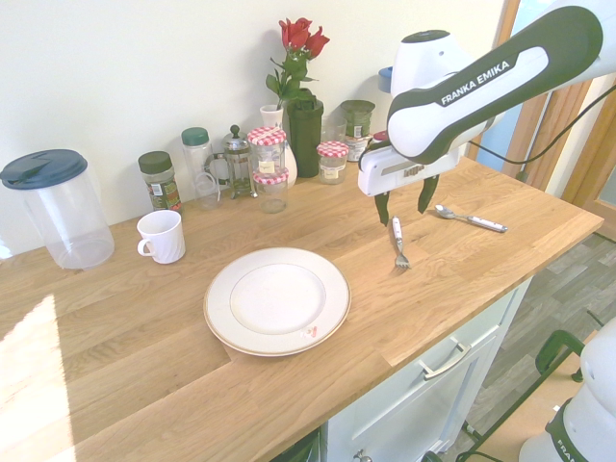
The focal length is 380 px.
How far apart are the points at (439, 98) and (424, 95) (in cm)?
2.1
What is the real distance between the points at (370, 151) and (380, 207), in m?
0.137
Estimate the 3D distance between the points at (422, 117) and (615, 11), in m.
0.191
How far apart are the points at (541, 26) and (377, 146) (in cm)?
30.8
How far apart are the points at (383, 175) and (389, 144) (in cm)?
5.4
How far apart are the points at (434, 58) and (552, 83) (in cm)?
20.3
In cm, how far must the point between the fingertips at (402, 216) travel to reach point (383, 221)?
4.9
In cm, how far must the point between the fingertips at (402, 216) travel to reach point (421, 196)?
5.2
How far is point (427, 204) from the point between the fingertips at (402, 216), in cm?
5.4
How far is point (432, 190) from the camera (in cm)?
73.5
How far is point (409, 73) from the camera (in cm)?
54.1
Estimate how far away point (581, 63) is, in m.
0.329
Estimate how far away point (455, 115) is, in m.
0.427
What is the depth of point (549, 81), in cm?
35.1
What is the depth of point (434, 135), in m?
0.456
